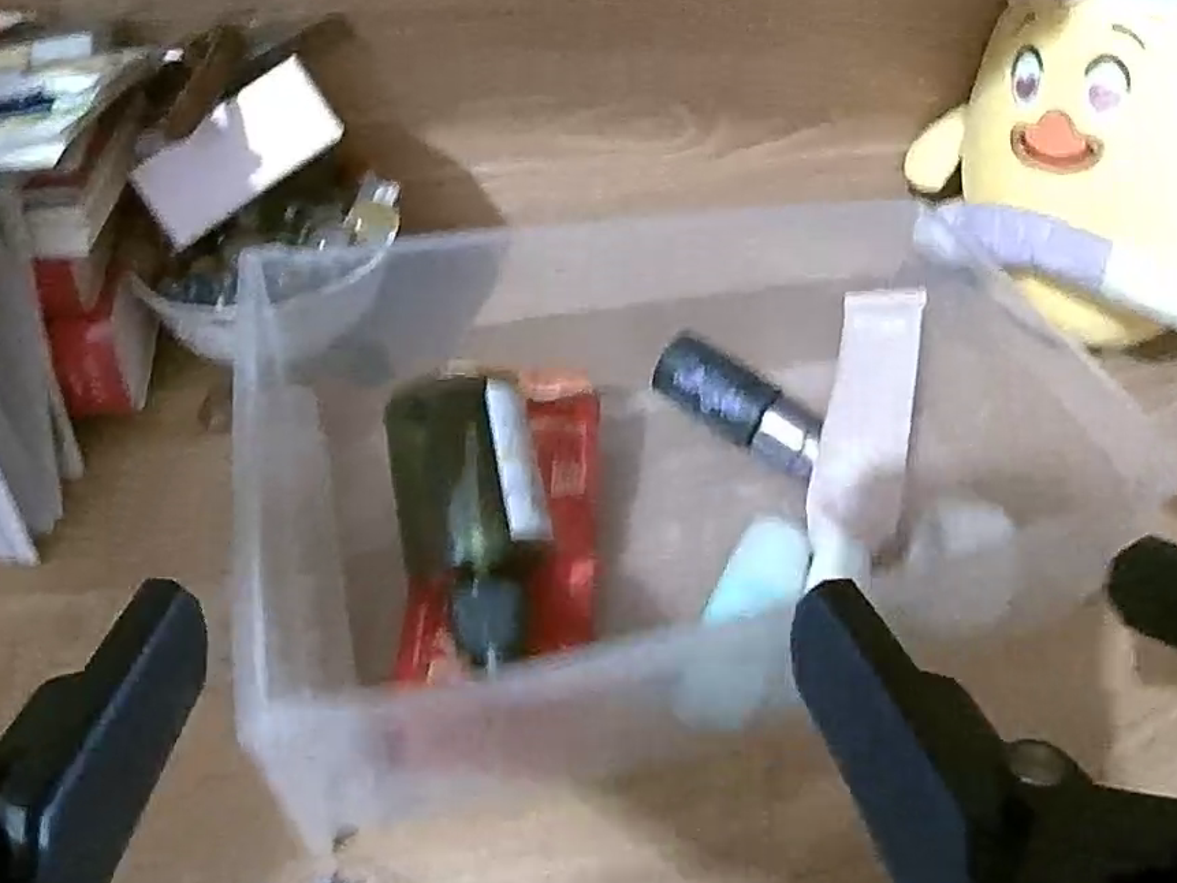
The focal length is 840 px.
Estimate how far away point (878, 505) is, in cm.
24.7
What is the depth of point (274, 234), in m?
0.302
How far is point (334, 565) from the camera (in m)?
0.255
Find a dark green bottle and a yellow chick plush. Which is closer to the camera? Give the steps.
Dark green bottle: at (473, 521), depth ≈ 21.2 cm
Yellow chick plush: at (1097, 138), depth ≈ 28.2 cm
Comparison: 21.2 < 28.2
Answer: dark green bottle
